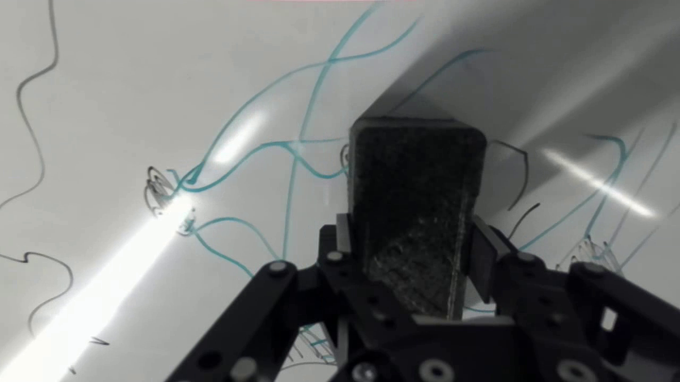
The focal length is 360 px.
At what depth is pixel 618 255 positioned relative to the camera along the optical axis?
0.185 metres

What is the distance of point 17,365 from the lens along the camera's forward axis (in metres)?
0.229

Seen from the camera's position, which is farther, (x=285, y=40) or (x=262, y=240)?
(x=262, y=240)

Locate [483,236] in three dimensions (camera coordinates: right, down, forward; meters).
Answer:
(0.057, 0.018, 0.139)

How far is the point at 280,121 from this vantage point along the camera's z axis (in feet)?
0.528

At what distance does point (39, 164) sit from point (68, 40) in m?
0.063

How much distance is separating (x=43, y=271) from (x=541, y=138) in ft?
0.863

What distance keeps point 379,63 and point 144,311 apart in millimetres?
187

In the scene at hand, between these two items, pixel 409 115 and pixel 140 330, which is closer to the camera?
pixel 409 115

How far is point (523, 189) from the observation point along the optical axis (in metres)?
0.171

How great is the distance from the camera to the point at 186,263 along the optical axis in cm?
19.5

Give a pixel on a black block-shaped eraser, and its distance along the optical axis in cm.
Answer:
(416, 175), 13.7 cm

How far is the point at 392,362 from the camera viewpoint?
7.5cm

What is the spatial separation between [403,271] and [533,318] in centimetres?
6.3

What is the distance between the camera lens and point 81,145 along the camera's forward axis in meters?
0.168

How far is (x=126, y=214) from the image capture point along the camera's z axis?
0.183 meters

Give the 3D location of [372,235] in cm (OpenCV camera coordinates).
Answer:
(1.5, 1.8, 14.4)

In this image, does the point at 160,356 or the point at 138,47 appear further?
the point at 160,356
